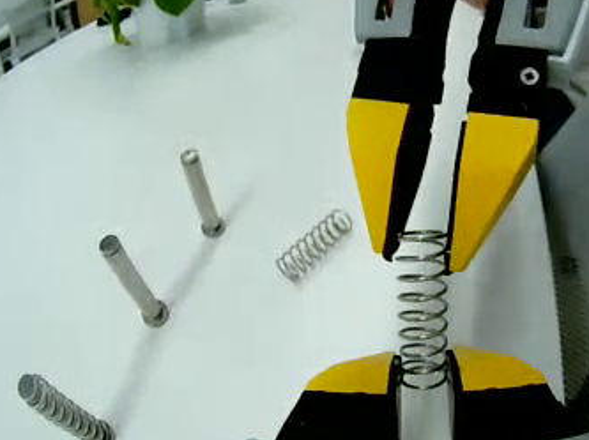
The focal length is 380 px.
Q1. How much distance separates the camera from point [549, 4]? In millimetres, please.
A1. 78 millimetres.

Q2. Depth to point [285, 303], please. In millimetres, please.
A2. 205 millimetres.

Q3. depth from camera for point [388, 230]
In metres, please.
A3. 0.111 metres.

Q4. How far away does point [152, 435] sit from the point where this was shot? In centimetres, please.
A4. 15.7 centimetres.

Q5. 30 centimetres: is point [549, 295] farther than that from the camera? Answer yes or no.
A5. No.

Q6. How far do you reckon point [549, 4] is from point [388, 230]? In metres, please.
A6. 0.087 metres.

